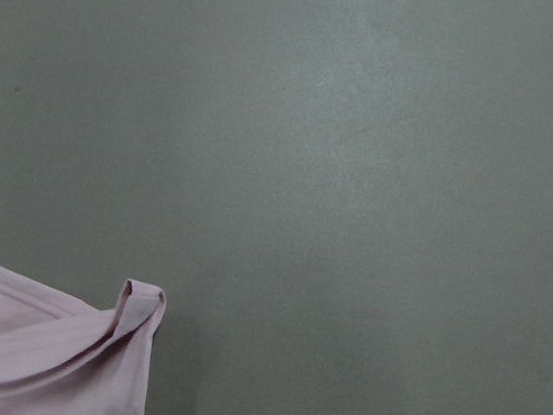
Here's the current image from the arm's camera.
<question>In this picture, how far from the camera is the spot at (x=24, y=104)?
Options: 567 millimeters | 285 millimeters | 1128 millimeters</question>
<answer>285 millimeters</answer>
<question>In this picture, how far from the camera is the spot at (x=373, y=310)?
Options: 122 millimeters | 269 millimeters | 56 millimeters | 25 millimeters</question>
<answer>269 millimeters</answer>
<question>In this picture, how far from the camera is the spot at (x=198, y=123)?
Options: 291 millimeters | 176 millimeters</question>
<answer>291 millimeters</answer>
